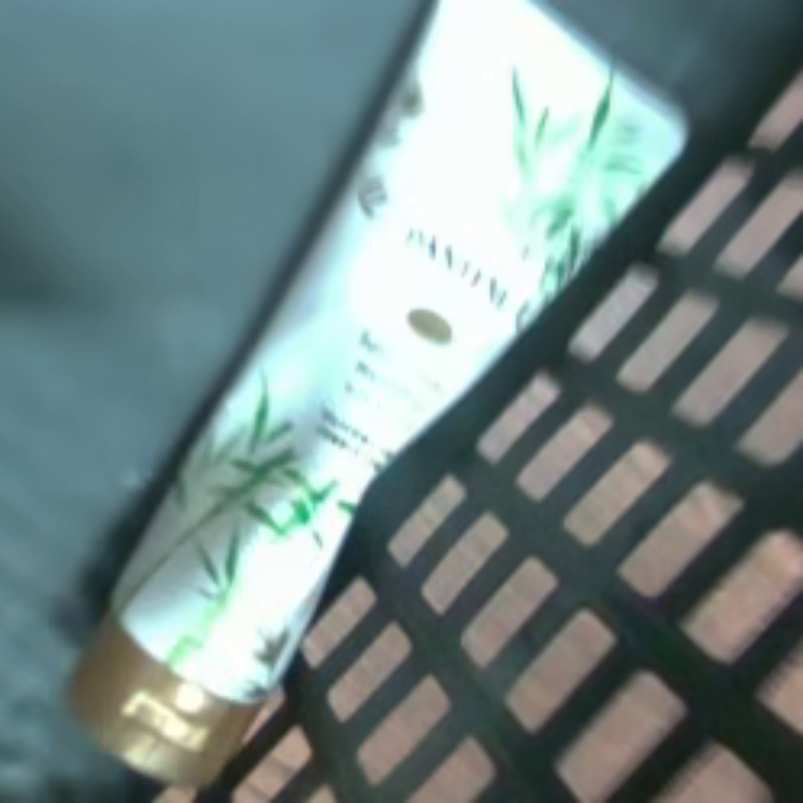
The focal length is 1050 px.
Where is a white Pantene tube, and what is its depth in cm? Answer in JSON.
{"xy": [524, 143], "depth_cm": 26.2}
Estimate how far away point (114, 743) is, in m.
0.26
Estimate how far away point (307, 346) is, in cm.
26.1
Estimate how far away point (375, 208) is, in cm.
25.8
